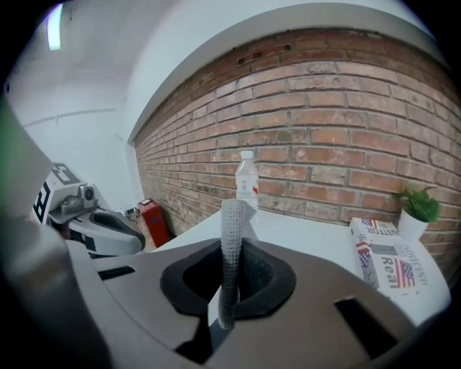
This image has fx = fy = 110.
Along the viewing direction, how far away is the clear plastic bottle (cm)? 28.1 centimeters from the camera.
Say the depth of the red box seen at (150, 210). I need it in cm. 94.7 centimeters or so.
